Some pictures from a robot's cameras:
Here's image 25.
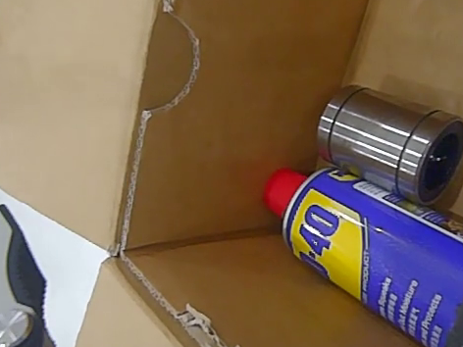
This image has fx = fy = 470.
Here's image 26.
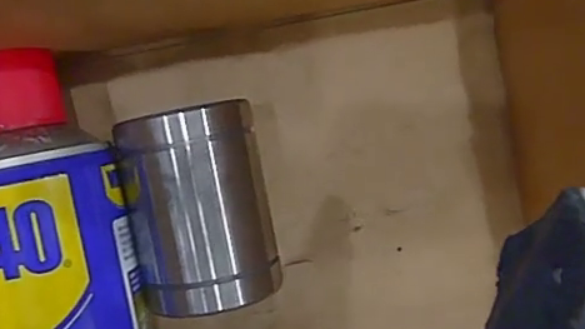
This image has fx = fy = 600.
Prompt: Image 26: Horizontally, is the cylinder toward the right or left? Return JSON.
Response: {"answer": "left"}

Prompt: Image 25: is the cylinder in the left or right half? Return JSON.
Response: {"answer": "right"}

